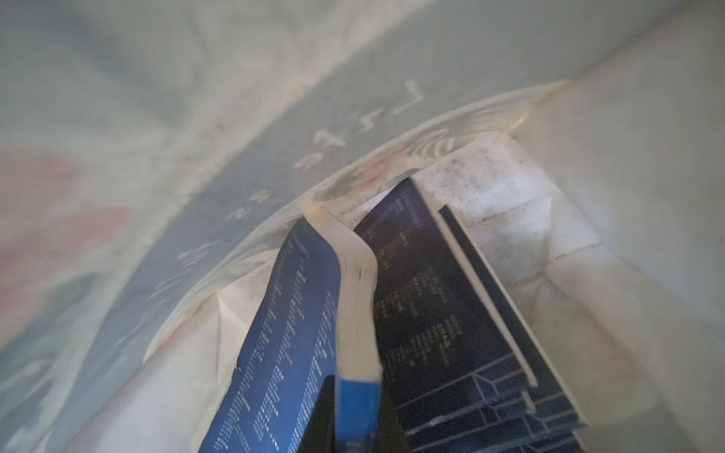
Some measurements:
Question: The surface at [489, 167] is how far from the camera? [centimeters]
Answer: Depth: 13.4 cm.

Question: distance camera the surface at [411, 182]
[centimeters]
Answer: It's 13.0 cm away.

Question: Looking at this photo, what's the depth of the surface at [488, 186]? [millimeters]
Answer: I'd say 136 mm.

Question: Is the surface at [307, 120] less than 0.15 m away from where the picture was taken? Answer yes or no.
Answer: Yes.

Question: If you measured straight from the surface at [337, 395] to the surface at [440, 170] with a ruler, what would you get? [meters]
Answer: Approximately 0.119 m.

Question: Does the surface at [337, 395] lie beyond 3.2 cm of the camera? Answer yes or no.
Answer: Yes.

